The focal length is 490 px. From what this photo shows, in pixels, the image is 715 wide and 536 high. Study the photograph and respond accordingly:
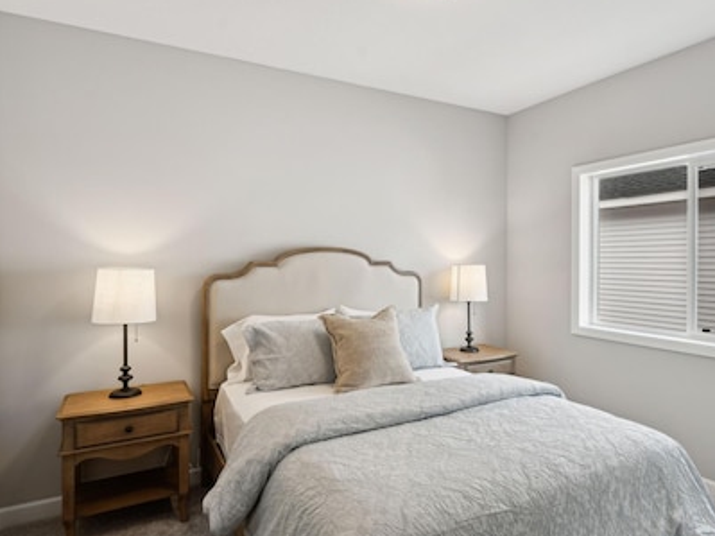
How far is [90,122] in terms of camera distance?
9.43 feet

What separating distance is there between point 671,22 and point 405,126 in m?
1.84

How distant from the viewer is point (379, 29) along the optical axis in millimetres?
2735

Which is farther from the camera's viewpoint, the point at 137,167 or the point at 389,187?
the point at 389,187

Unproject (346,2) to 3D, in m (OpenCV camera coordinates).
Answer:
(-0.04, -1.32, 2.47)

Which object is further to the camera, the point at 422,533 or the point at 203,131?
the point at 203,131

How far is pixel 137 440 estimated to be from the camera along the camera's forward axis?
254 centimetres

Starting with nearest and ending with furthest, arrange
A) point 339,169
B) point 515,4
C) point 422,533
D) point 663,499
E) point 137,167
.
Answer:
1. point 422,533
2. point 663,499
3. point 515,4
4. point 137,167
5. point 339,169

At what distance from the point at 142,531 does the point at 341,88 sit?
9.65 ft

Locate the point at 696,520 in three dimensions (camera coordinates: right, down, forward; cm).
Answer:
(128, 95, 174)

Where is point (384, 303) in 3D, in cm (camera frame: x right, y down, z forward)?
(21, 26, 357)

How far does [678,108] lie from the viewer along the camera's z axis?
287 cm

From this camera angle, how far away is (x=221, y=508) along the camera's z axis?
1.80m

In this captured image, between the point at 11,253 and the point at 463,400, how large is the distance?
95.7 inches

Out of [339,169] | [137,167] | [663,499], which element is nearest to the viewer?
[663,499]

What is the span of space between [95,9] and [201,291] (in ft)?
5.18

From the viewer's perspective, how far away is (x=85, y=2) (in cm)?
259

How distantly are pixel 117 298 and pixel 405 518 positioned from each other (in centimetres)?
188

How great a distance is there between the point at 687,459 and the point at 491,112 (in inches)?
123

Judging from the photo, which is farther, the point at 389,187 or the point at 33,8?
the point at 389,187

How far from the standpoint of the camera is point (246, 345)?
2.85 meters

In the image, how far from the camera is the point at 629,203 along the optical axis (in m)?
3.33

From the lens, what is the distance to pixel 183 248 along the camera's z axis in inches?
121
